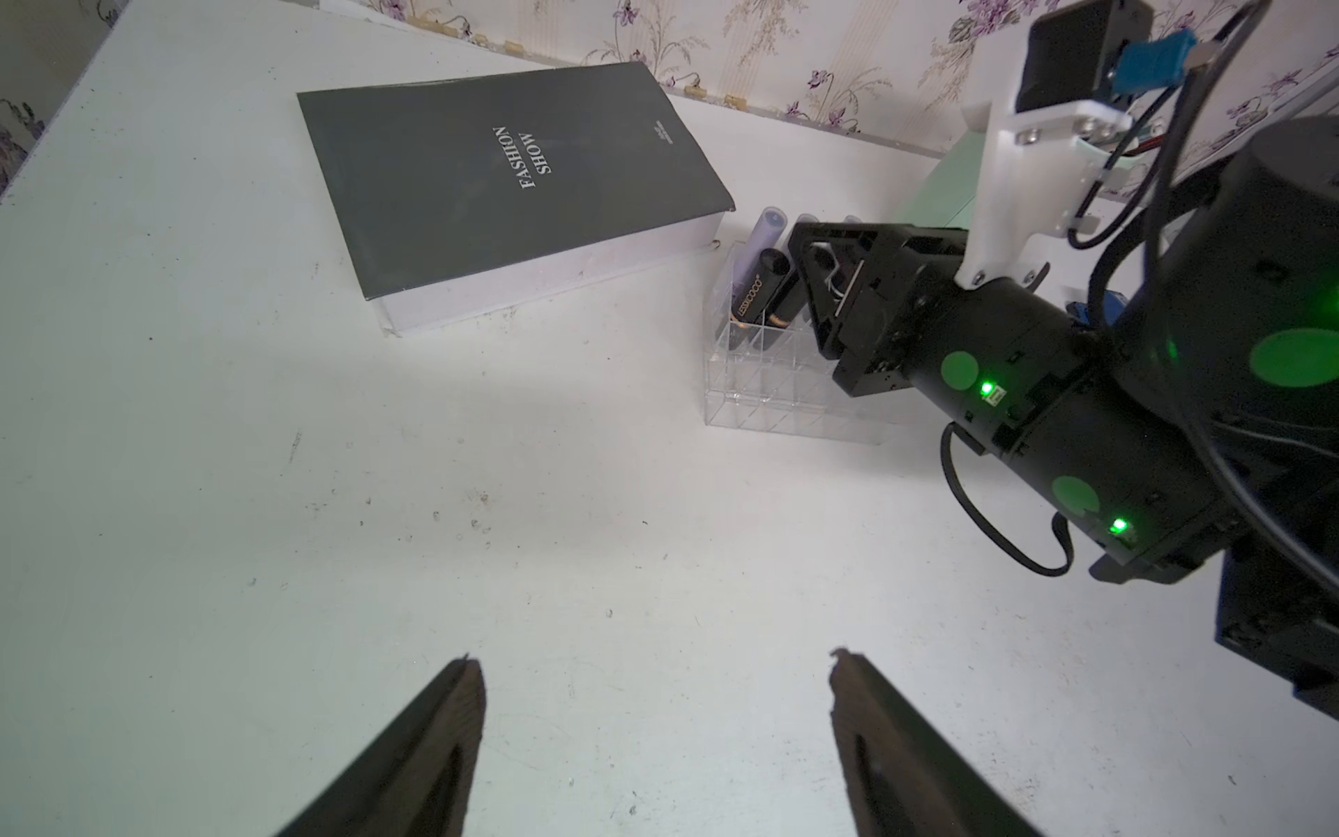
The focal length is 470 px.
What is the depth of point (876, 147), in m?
0.533
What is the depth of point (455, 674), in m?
0.086
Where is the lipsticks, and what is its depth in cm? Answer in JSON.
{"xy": [752, 296], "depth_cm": 29.4}
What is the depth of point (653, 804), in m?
0.244
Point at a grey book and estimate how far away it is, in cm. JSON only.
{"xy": [500, 181], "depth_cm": 32.6}
